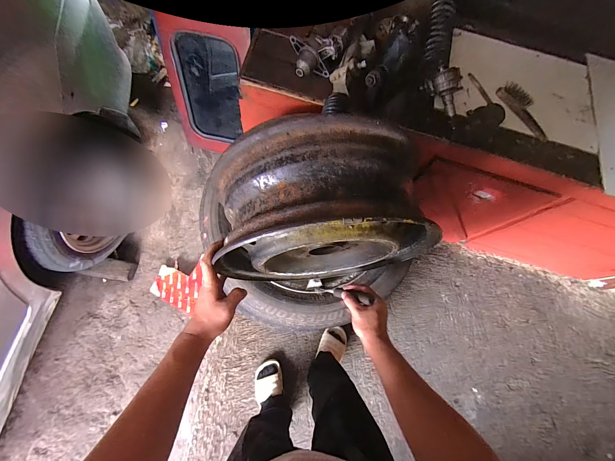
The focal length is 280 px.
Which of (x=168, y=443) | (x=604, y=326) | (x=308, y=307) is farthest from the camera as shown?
(x=604, y=326)

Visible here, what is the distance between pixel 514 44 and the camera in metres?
0.97

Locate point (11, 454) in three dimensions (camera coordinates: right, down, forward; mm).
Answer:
(-1162, 881, 1086)

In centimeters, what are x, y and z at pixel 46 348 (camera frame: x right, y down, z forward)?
(-111.7, 50.8, 118.5)

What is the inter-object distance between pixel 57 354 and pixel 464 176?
177.1cm

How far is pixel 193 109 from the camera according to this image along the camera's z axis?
4.053 feet

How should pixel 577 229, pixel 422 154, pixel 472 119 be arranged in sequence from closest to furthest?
pixel 472 119, pixel 422 154, pixel 577 229

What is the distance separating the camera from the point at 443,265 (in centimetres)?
138.7

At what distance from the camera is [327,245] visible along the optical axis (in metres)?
0.48

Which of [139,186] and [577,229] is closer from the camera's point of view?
[577,229]

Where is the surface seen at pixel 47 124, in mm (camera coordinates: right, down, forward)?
(-846, -346, 901)

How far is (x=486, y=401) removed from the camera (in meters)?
1.24

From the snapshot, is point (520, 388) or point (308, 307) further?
point (520, 388)

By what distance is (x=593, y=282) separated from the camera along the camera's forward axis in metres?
1.37

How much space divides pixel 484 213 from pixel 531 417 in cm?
95.7

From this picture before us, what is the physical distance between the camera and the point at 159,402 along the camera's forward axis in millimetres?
341

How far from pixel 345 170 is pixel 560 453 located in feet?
5.45

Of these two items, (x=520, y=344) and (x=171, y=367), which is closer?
(x=171, y=367)

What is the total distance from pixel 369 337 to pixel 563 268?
56.82 inches

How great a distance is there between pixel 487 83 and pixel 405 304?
97.6cm

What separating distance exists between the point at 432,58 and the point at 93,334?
1.70m

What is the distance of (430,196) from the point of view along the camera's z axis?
1.00 m

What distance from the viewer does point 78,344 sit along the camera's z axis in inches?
48.12
